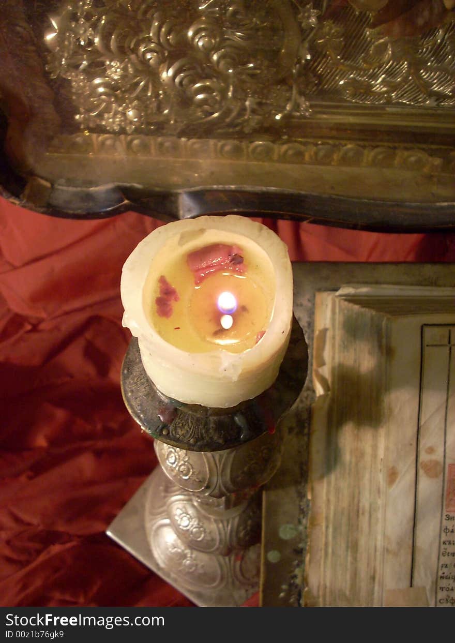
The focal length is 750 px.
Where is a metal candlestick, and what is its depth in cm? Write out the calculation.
Pixel: (208, 482)
Edges: (186, 594), (294, 318)
Size in the image = √((294 - 186)² + (594 - 318)²) = 296 px
True size ≈ 15.5 cm
Depth = focal length × true size / size in the image = 750 × 15.5 / 296 = 39.3 cm
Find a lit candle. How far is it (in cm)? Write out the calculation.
Pixel: (209, 308)
Edges: (203, 217), (217, 405)
Size in the image = √((217 - 203)² + (405 - 217)²) = 189 px
True size ≈ 7.7 cm
Depth = focal length × true size / size in the image = 750 × 7.7 / 189 = 30.6 cm
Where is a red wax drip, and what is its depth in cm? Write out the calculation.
Pixel: (214, 260)
Edges: (188, 265), (242, 254)
Size in the image = √((242 - 188)² + (265 - 254)²) = 55 px
True size ≈ 2.3 cm
Depth = focal length × true size / size in the image = 750 × 2.3 / 55 = 31.4 cm
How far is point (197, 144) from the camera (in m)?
0.430
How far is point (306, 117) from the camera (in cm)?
42.0
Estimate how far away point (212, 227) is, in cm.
30.7
